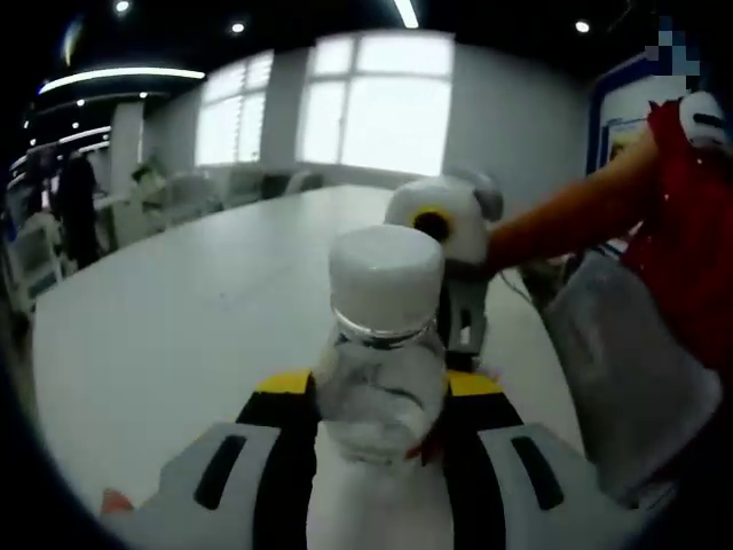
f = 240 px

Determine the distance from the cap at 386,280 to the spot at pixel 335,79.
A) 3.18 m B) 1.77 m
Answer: A
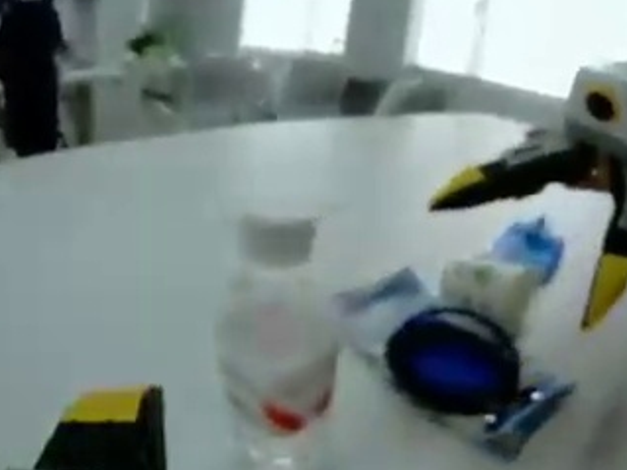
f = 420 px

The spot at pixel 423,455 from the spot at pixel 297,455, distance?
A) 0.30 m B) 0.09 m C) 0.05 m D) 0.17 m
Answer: B
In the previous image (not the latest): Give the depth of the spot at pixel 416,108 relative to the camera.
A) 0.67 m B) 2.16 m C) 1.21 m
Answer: B
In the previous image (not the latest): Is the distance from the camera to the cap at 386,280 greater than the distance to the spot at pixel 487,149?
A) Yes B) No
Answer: B
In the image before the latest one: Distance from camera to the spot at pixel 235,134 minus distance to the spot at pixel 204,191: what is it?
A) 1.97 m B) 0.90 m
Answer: B
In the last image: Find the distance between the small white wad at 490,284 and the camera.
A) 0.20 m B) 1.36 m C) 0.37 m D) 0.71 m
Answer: C
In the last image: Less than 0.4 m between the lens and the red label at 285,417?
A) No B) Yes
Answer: B
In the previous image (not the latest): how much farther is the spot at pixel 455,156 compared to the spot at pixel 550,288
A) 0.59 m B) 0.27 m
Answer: A
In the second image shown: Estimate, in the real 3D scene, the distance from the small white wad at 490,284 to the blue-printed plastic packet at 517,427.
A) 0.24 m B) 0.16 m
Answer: B
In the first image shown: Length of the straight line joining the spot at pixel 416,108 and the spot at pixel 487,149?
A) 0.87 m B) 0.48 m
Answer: A
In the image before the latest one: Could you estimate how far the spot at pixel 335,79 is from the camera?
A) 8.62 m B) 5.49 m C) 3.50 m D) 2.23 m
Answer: D
